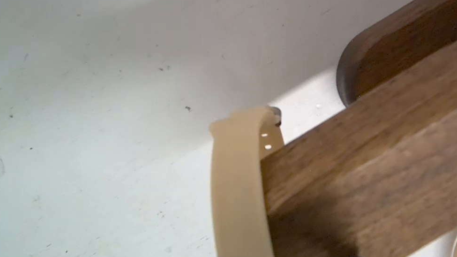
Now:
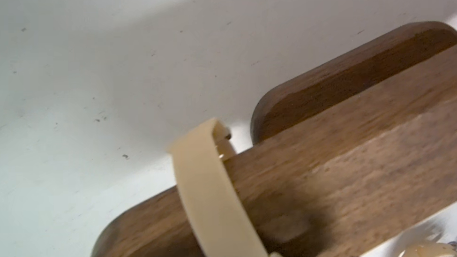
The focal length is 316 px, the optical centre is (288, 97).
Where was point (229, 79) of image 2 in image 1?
[297, 28]
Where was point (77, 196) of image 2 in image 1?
[140, 147]
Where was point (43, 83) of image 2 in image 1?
[107, 28]
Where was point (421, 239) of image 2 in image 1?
out of view
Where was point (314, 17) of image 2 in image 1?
out of view
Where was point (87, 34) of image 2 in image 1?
out of view
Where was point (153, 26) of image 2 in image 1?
out of view
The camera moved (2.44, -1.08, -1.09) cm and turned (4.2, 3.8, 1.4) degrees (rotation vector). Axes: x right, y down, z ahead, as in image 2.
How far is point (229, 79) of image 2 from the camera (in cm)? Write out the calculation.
In image 1: (297, 28)
Lens distortion: small
Without the rotation = (297, 28) rotated by (-4.2, -3.8, -1.4) degrees = (275, 52)
Shift in x = 275 − 229 = 46 px
Pixels from centre = 275 − 288 = -13 px
Depth = (focal length × move right − pixels from centre × move ahead) / shift = (316 × 2.44 − (-13) × (-1.09)) / 46 = (771.04 − 14.17) / 46 = 756.87 / 46 = 16.5 cm
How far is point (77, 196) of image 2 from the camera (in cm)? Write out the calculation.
In image 1: (140, 147)
Lens distortion: small, but non-square pixels can throw off triangulation
Depth ≈ 16.3 cm
